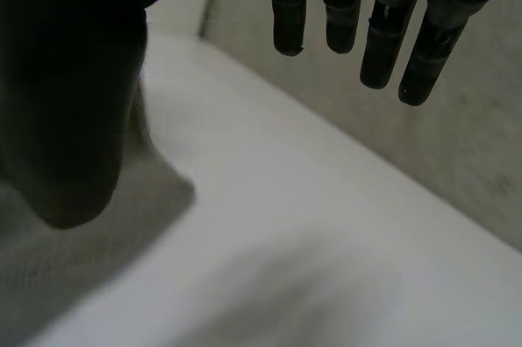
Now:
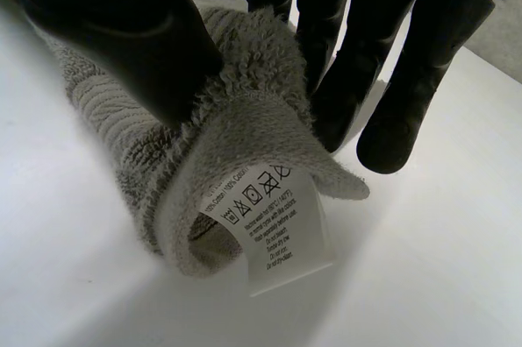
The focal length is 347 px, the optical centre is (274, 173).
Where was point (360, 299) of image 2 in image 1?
out of view
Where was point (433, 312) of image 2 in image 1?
out of view
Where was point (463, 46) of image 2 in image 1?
out of view
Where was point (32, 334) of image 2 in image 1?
out of view
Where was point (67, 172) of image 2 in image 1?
out of view
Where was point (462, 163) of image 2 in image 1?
out of view
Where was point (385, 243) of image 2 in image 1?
out of view
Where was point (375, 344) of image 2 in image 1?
out of view
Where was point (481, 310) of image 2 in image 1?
out of view
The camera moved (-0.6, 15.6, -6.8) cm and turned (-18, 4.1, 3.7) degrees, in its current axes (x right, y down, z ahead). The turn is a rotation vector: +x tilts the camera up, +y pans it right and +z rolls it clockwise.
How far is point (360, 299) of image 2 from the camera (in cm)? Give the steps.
Match in image 1: out of view, so can't triangulate
Depth ≈ 25.7 cm
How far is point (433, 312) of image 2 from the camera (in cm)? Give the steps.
Match in image 1: out of view, so can't triangulate
Depth ≈ 27.0 cm
